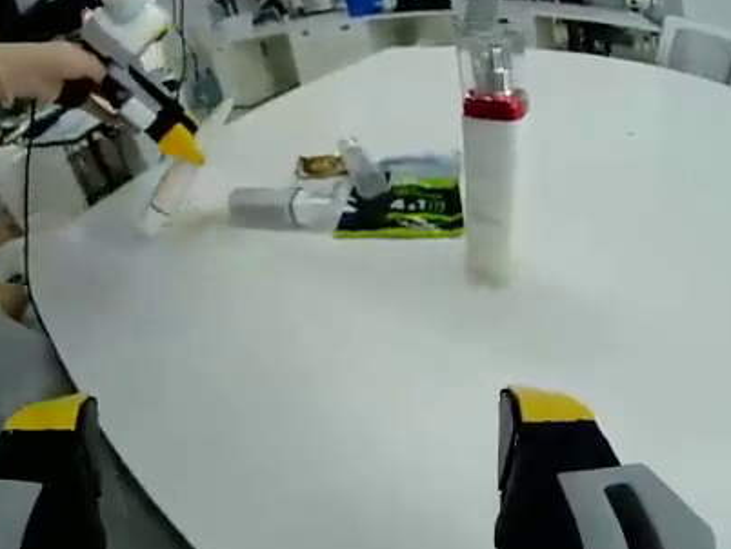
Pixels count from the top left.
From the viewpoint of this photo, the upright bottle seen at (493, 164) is 220 mm away.
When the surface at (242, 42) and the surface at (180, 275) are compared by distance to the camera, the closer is the surface at (180, 275).
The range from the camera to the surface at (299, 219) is 363 mm.
